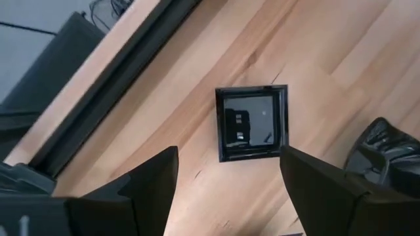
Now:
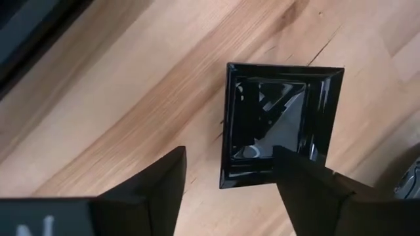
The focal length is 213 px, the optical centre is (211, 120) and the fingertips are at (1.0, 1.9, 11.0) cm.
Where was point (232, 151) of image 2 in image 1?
[227, 142]
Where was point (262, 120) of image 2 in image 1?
[245, 122]
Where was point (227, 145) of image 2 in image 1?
[222, 139]
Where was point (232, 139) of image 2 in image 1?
[225, 134]
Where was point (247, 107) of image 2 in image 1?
[232, 113]
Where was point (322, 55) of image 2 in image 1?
[278, 78]
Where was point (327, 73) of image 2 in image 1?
[278, 88]
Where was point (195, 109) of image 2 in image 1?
[203, 117]
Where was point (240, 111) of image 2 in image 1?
[228, 115]
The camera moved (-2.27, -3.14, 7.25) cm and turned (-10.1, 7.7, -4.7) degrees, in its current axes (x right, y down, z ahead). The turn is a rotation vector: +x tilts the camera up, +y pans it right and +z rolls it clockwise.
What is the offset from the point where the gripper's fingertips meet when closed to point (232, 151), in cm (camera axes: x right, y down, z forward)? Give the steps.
In image 1: (227, 142)
Lens distortion: small
Corrected for the turn = (227, 142) rotated by (10.1, -7.7, 4.7) degrees = (198, 104)
Parallax in y = 104 − 151 = -47 px
Pixels from centre = 104 − 120 = -16 px
Depth = (focal length × move down − pixels from centre × move ahead) / parallax = (213 × (-3.14) − (-16) × 7.25) / (-47) = (-668.82 − (-116)) / (-47) = -552.82 / (-47) = 11.8 cm
Right of the camera = (x − centre x) × depth / focal length = (232 − 211) × 11.8 / 213 = 1.2 cm
Down from the camera = (y − centre y) × depth / focal length = (151 − 120) × 11.8 / 213 = 1.7 cm
From the fingertips = (right, down, depth) − fingertips = (1.2, 1.7, 11.8) − (1.0, 1.9, 11.0) = (0.2, -0.2, 0.8) cm
Would closing now pinch that exact spot? maybe
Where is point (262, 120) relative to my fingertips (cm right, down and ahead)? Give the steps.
In image 1: (245, 122)
Lens distortion: small
Corrected for the turn = (245, 122) rotated by (10.1, -7.7, 4.7) degrees = (218, 86)
Parallax in x = 218 − 262 = -44 px
Pixels from centre = 218 − 211 = 7 px
Depth = (focal length × move right − pixels from centre × move ahead) / parallax = (213 × (-2.27) − 7 × 7.25) / (-44) = (-483.51 − 50.75) / (-44) = -534.26 / (-44) = 12.1 cm
Right of the camera = (x − centre x) × depth / focal length = (262 − 211) × 12.1 / 213 = 2.9 cm
Down from the camera = (y − centre y) × depth / focal length = (120 − 120) × 12.1 / 213 = 0.0 cm
From the fingertips = (right, down, depth) − fingertips = (2.9, 0.0, 12.1) − (1.0, 1.9, 11.0) = (1.9, -1.9, 1.1) cm
Would closing now pinch that exact spot? no
